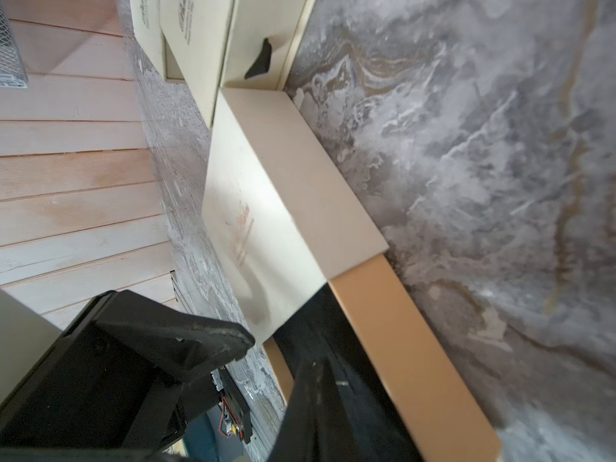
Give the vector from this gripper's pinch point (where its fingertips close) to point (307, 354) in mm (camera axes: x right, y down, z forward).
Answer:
(-4, 5, 28)

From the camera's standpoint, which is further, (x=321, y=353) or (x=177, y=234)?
(x=177, y=234)

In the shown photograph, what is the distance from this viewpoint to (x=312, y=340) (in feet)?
0.379

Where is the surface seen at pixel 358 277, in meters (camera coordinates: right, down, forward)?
(0.018, 0.016, 0.094)

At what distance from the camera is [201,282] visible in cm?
39.0

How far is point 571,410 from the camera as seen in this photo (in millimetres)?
69

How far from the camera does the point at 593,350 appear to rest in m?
0.062

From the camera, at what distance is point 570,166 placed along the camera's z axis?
0.058 m

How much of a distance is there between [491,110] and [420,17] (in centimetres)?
3.4

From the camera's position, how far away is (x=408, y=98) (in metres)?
0.085

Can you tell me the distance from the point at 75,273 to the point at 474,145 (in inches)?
27.50

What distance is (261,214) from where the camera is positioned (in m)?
0.110

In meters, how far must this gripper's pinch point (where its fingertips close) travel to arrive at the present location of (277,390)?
0.181

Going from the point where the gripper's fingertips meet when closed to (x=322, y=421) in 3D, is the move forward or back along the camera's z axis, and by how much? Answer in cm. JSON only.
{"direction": "back", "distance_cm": 3.0}

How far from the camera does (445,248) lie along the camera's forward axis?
0.086 meters

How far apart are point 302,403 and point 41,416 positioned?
10.3 cm

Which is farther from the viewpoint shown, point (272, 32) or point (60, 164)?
point (60, 164)

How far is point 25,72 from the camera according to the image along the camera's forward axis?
1.323 feet

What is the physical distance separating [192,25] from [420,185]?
122mm

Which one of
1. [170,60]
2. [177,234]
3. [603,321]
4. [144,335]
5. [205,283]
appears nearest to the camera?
[603,321]

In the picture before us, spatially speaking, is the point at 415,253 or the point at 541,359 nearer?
the point at 541,359

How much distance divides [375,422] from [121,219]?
2.044 ft

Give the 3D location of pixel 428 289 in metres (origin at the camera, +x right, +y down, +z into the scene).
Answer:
(0.045, 0.020, 0.095)

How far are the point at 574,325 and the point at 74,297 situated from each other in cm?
73.3

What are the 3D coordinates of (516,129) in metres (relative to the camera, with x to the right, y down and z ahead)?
(0.054, -0.024, 0.064)

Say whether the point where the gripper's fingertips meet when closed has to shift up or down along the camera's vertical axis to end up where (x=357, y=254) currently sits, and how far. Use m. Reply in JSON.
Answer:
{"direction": "up", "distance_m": 0.041}

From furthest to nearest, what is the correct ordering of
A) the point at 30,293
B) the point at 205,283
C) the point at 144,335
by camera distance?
1. the point at 30,293
2. the point at 205,283
3. the point at 144,335
